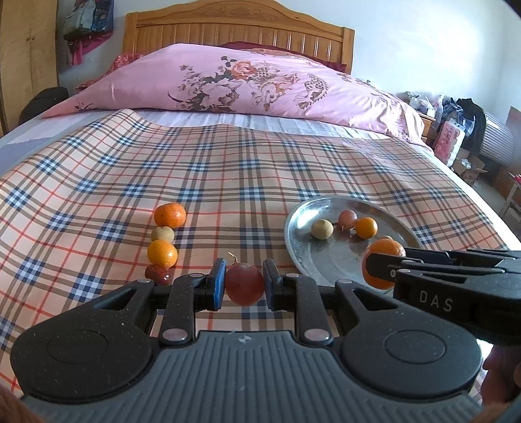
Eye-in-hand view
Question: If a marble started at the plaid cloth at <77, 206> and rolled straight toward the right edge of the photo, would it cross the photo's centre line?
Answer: Yes.

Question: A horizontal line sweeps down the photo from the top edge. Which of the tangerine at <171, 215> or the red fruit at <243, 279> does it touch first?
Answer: The tangerine.

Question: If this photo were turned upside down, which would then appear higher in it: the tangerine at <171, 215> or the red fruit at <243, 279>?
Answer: The red fruit.

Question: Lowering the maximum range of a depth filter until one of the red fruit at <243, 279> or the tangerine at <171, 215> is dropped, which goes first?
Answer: The tangerine.

